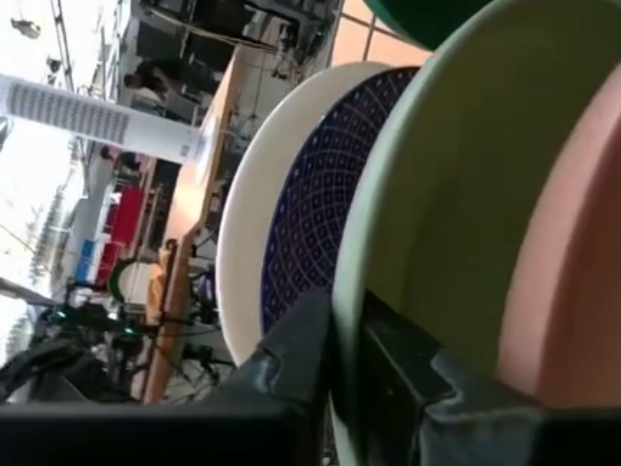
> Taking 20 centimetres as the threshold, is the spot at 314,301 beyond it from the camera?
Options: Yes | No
No
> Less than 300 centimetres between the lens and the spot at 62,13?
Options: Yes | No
No
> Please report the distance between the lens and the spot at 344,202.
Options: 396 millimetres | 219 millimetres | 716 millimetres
219 millimetres
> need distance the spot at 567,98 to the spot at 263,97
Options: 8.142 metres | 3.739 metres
3.739 metres
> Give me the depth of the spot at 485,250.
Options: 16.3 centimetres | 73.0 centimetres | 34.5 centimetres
16.3 centimetres
